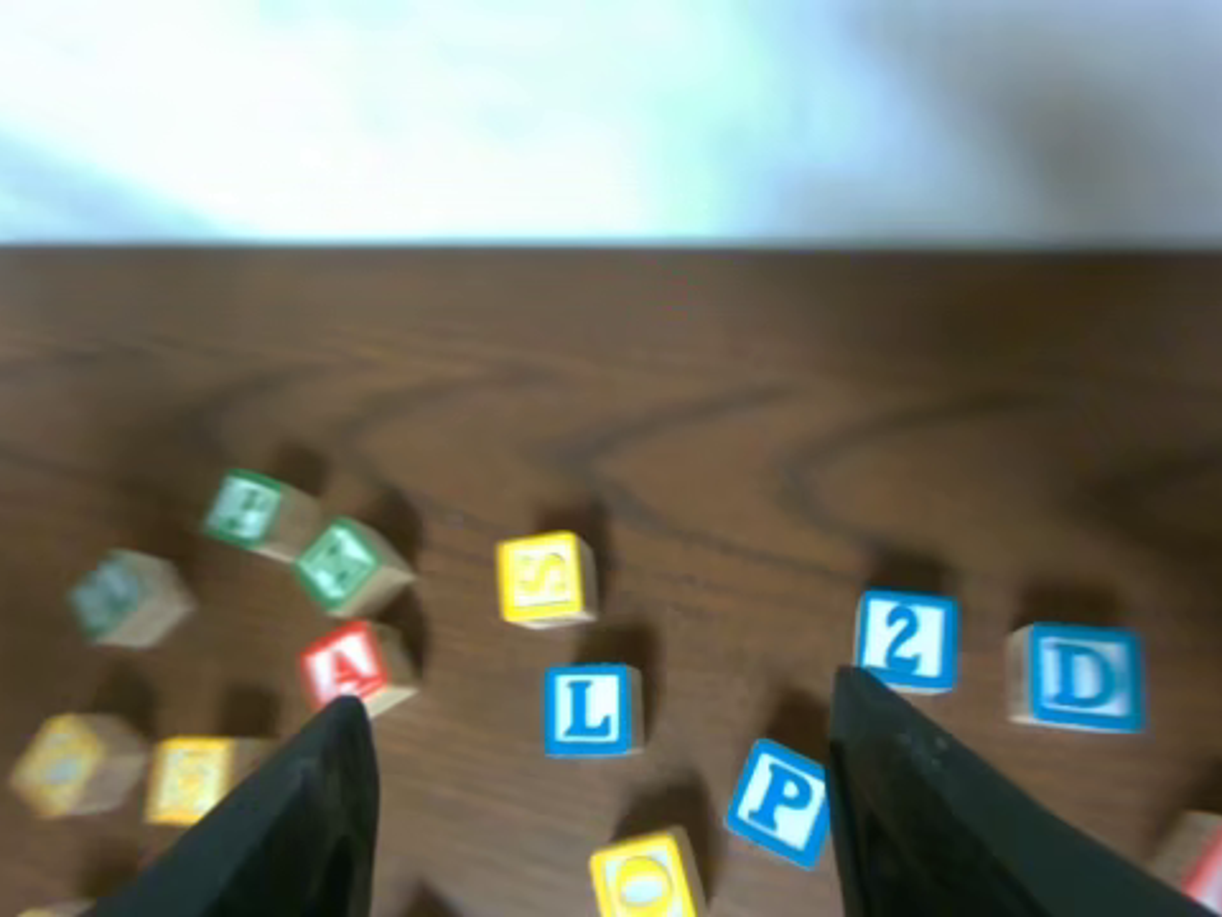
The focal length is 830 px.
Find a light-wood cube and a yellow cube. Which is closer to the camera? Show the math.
Light-wood cube: at (266, 518), depth: about 34.8 cm
Yellow cube: at (645, 877), depth: about 26.8 cm
Comparison: 26.8 < 34.8
Answer: yellow cube
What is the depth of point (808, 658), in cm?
30.6
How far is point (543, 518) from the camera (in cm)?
34.9
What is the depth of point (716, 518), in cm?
33.1
